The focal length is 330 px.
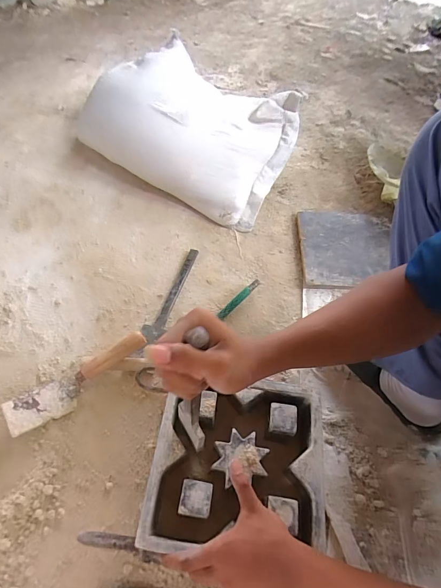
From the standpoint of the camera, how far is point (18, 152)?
1.053 metres

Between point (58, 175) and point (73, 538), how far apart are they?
0.925 m

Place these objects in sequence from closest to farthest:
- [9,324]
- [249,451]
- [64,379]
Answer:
[249,451] < [64,379] < [9,324]

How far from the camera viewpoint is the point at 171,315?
0.723m

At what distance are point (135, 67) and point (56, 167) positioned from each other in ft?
1.212

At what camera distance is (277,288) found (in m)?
0.777

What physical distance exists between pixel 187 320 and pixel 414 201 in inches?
14.56

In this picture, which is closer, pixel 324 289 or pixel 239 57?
pixel 324 289

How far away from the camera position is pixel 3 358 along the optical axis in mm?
665

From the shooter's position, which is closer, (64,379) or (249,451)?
(249,451)

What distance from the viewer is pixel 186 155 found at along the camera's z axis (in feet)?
2.853

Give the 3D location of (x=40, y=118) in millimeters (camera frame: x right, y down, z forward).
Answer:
(-613, -598, 1147)

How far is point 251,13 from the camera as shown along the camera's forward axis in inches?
84.51

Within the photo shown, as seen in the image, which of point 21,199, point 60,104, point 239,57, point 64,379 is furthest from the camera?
point 239,57

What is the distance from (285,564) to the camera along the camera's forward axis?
342 millimetres

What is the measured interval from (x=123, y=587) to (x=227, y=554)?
22.2 cm

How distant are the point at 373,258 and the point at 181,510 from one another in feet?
2.272

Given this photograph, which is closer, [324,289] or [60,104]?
[324,289]

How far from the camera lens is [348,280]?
2.515 feet

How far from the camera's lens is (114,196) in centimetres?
92.8

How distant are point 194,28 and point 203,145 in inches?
46.11

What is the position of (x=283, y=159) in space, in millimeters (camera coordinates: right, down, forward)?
(182, -388, 966)

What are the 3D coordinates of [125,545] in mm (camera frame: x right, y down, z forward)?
(-123, 327, 424)
